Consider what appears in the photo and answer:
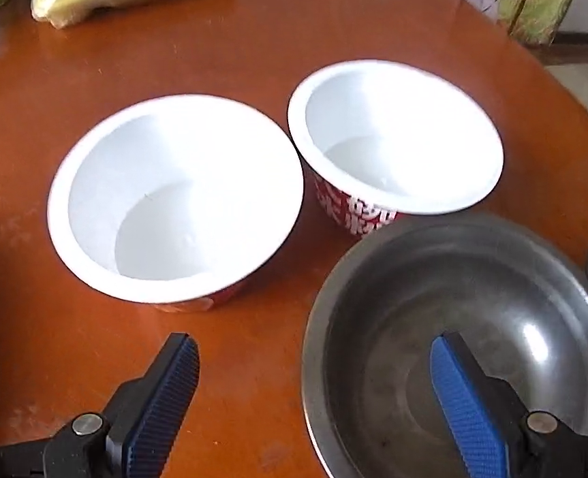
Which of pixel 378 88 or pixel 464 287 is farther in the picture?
pixel 378 88

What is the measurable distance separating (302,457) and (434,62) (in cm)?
31.7

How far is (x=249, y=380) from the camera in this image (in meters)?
0.176

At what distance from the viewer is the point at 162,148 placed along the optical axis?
20.2cm

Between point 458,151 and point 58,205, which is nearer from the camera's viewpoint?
point 58,205

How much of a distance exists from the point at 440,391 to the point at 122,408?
81 millimetres

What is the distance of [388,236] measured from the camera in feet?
0.547

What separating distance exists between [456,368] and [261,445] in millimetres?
101

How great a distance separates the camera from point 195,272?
0.646ft

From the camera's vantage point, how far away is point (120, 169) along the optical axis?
0.193m

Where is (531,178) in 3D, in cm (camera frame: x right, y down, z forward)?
(16.6, -4.2, 25.6)

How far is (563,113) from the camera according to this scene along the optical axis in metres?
0.307

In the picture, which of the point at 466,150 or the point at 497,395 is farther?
the point at 466,150

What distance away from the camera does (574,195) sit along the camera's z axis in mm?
251

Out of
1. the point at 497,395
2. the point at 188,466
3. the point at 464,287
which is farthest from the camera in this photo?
the point at 464,287

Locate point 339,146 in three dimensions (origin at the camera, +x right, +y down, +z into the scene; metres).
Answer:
(0.027, -0.055, 0.243)

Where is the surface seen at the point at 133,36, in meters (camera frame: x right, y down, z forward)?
(-0.145, -0.178, 0.320)

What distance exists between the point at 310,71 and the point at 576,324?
249 mm

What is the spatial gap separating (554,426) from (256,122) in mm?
166

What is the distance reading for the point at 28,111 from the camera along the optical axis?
0.865ft

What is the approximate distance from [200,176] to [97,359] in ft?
0.355

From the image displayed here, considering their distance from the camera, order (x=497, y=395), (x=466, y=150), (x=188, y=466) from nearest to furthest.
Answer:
1. (x=497, y=395)
2. (x=188, y=466)
3. (x=466, y=150)

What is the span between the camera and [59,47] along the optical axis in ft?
1.023
